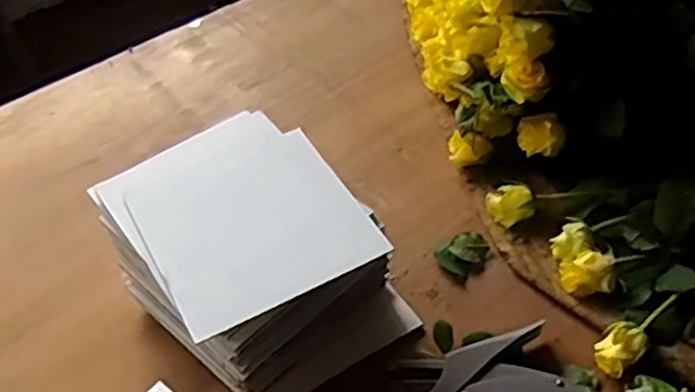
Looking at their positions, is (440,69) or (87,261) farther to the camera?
(440,69)

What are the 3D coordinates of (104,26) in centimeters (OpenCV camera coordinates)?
(-72.8, -50.9, 217.1)

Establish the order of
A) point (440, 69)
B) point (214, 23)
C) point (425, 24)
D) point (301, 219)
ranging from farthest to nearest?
point (214, 23) > point (425, 24) > point (440, 69) > point (301, 219)

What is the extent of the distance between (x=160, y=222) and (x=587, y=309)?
1.181ft

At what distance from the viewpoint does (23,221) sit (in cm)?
68.6

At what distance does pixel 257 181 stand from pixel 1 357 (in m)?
0.258

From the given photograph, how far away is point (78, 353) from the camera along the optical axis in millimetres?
598

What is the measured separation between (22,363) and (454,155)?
0.437m

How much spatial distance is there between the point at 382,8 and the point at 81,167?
43.3 centimetres

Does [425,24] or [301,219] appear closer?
[301,219]

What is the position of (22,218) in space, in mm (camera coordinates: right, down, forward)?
(-309, 21, 688)

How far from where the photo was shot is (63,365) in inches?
23.29

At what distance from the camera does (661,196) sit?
0.609 metres

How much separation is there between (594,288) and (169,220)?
0.357m

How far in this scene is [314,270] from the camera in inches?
20.84

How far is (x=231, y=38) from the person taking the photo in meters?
0.899

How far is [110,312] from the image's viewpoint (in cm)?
62.0

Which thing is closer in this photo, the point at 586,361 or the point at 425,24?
the point at 586,361

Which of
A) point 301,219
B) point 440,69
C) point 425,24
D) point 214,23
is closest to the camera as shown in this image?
point 301,219

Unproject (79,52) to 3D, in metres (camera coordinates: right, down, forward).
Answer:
(-0.783, -0.419, 2.117)

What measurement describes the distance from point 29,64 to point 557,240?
1.648m

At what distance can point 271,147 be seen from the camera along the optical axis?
611 millimetres

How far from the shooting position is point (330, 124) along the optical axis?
0.789m
